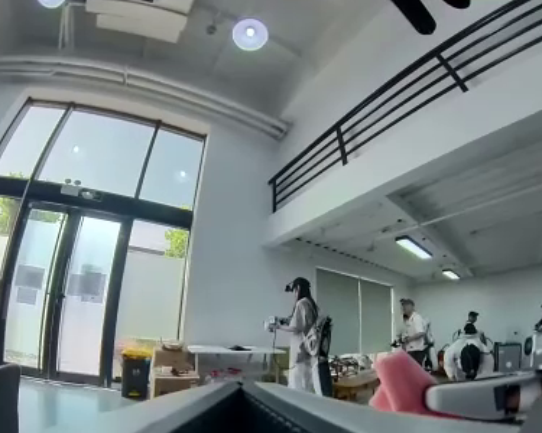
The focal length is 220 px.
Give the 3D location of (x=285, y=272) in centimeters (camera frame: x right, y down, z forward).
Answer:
(25.0, 90.0, 353.0)

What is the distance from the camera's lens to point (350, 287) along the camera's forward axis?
14.509ft

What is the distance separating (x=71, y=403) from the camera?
1.076 meters

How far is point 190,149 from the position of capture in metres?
3.794

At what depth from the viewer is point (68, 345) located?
5.413 feet

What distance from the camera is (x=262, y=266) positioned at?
3.329 metres

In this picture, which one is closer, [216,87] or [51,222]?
[51,222]

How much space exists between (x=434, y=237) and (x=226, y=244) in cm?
321.5

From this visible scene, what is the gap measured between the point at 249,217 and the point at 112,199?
6.852ft

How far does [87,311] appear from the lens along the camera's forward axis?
1965 mm

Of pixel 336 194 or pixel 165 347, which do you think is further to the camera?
pixel 336 194

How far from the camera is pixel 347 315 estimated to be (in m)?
4.098

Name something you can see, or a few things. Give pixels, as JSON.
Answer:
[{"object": "pink cloth", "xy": [403, 380]}]

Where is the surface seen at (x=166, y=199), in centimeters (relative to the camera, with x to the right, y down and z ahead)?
(-156.4, -30.8, 317.6)

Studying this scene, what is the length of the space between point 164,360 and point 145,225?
74.39 inches

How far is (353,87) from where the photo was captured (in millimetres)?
3024

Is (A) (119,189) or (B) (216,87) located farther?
(B) (216,87)

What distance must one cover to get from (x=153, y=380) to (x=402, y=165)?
3.017 m
